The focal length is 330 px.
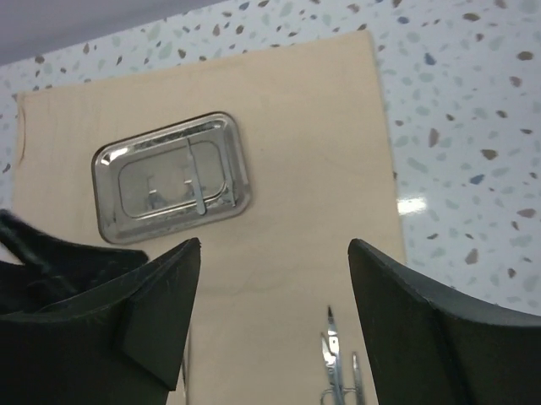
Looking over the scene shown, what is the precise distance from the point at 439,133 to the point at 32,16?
66.3 cm

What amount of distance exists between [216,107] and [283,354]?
0.373 metres

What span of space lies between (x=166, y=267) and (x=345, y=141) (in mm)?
405

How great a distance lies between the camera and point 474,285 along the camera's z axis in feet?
1.376

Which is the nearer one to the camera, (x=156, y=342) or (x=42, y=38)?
(x=156, y=342)

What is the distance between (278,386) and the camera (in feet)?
1.437

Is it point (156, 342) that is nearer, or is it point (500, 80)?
point (156, 342)

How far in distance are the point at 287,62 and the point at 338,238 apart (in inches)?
10.85

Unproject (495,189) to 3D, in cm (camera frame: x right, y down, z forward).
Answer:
(28.6, -2.4, 43.1)

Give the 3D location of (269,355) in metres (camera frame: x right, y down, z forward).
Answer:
(-0.011, 0.199, 0.446)

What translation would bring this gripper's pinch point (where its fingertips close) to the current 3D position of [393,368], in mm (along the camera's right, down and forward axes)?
(34, 27, -58)

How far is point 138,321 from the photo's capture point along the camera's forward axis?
3.21 inches

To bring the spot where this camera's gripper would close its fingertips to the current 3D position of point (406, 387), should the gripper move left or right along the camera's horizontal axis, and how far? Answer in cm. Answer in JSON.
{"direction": "right", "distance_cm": 3.4}

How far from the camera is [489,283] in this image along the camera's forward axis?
16.40 inches

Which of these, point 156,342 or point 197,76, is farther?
point 197,76

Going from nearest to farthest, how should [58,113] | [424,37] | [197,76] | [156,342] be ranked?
[156,342] < [424,37] < [197,76] < [58,113]

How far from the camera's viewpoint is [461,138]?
44.8cm

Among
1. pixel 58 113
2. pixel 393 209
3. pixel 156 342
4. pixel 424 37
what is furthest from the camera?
pixel 58 113

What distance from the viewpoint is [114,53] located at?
56.4cm

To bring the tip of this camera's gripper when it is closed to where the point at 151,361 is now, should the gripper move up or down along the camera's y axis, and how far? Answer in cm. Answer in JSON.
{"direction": "down", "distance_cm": 2.4}

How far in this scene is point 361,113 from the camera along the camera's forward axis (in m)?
0.473

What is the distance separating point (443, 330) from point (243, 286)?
0.417 m

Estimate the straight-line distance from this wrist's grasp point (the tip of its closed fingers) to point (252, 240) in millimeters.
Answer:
326

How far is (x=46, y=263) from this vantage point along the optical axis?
0.236 meters

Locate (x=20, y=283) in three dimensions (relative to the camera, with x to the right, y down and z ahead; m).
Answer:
(-0.172, 0.051, 0.220)

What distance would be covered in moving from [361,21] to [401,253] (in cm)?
34.9

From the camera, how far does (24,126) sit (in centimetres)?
57.3
